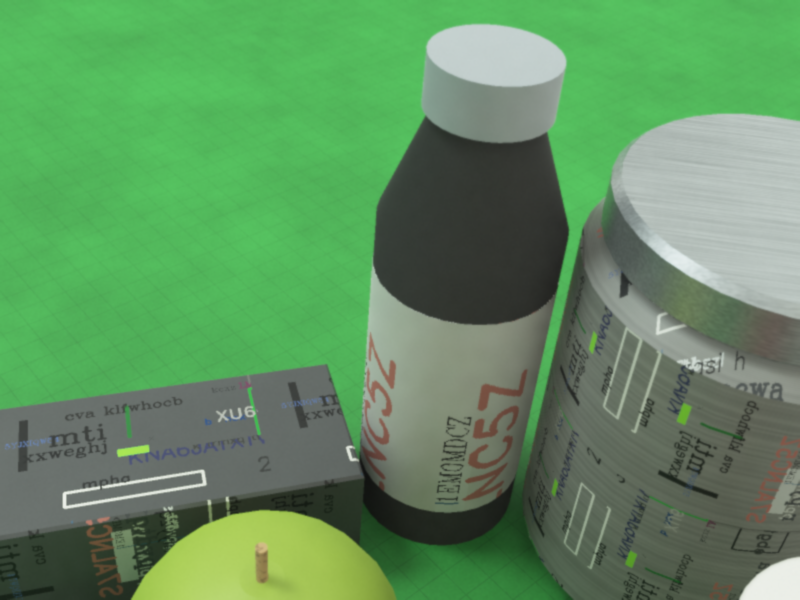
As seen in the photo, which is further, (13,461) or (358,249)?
(358,249)

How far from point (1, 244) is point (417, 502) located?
203 mm

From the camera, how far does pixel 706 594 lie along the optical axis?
0.24m

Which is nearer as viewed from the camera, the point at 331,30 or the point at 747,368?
the point at 747,368

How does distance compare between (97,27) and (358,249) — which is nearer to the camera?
(358,249)

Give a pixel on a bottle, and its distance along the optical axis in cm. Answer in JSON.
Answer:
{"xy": [463, 287], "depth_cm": 22.0}

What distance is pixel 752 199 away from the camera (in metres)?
0.21

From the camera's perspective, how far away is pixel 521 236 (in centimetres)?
21.8

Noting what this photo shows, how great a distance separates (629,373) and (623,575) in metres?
0.06

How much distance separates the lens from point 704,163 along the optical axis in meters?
0.23

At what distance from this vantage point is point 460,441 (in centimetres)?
25.2

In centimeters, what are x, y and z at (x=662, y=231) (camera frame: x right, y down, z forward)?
(5.4, -1.4, 20.3)

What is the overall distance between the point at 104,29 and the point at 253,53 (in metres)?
0.08

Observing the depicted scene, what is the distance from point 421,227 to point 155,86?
0.30m

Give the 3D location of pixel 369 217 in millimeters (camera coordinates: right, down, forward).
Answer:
(-13, -34, 405)

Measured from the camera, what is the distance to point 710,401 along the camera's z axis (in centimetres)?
20.2

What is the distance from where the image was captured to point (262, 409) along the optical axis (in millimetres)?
268

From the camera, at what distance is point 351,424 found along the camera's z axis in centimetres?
31.4
